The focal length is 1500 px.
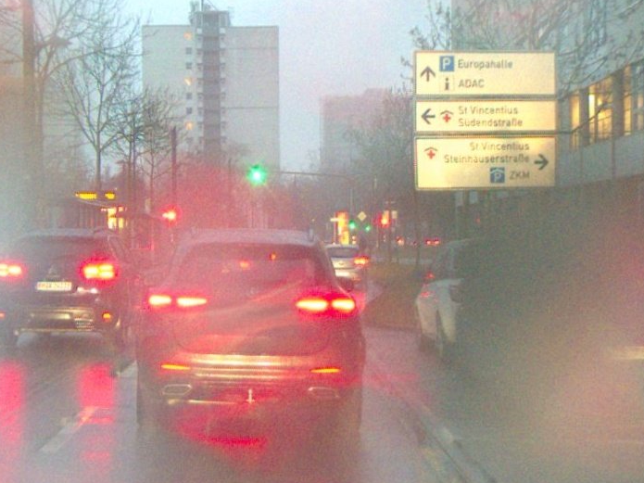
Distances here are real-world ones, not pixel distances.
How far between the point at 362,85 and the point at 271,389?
17628mm

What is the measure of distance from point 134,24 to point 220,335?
3180cm

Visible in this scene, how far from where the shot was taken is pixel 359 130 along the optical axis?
28584mm

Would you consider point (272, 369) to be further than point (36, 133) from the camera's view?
No

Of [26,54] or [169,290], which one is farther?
[26,54]

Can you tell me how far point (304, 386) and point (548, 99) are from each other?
1820 centimetres

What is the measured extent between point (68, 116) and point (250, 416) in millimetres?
45355

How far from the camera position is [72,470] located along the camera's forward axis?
35.9ft

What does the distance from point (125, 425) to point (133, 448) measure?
0.67 ft

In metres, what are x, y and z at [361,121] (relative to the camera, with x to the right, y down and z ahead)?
(0.75, -2.17, 28.58)

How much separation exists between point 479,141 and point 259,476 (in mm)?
18002

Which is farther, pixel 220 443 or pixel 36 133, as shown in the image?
pixel 36 133

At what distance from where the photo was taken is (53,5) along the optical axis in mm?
41839

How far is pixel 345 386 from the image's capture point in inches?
447

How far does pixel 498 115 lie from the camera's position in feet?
93.7

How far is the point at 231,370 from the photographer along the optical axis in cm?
1123

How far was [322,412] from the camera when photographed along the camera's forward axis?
11.3 metres

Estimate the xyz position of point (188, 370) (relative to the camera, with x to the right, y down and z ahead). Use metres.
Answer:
(-1.01, 0.92, 11.24)

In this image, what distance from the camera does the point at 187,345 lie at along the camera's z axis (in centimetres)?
1129

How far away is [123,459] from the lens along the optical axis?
36.3 ft

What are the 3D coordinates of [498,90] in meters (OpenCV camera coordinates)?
(3.35, -2.72, 28.54)
